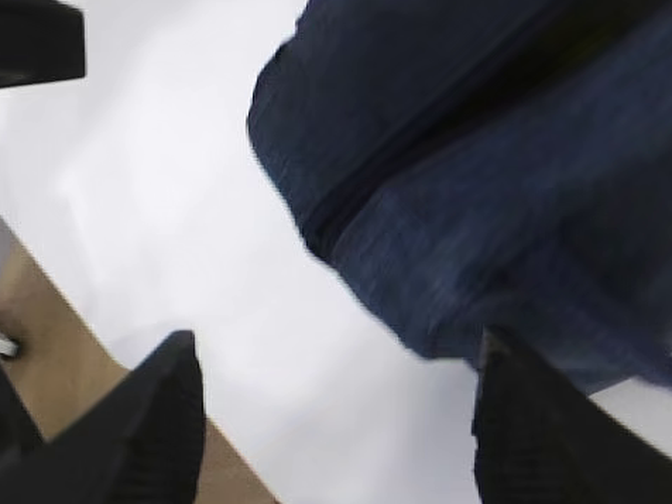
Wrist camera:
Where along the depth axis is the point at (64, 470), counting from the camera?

I'd estimate 0.077 m.

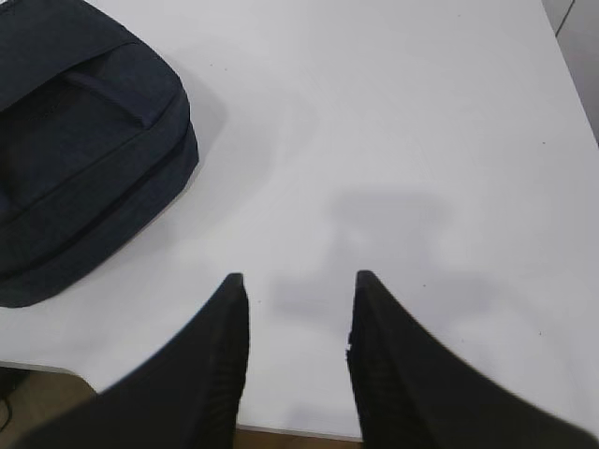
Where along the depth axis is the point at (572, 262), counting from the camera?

I'd estimate 0.416 m.

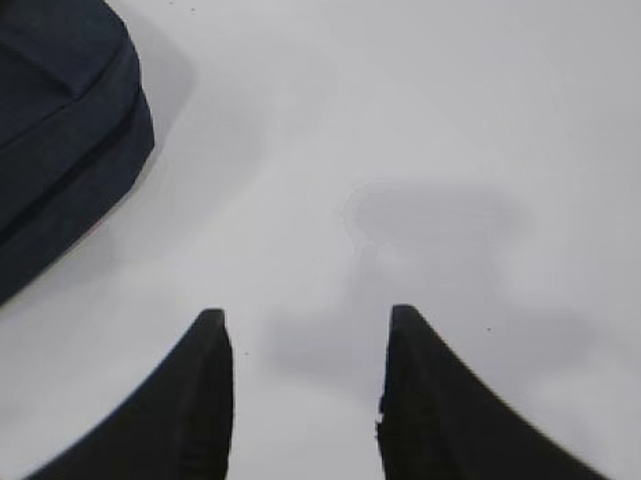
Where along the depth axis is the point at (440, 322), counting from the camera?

I'd estimate 0.404 m.

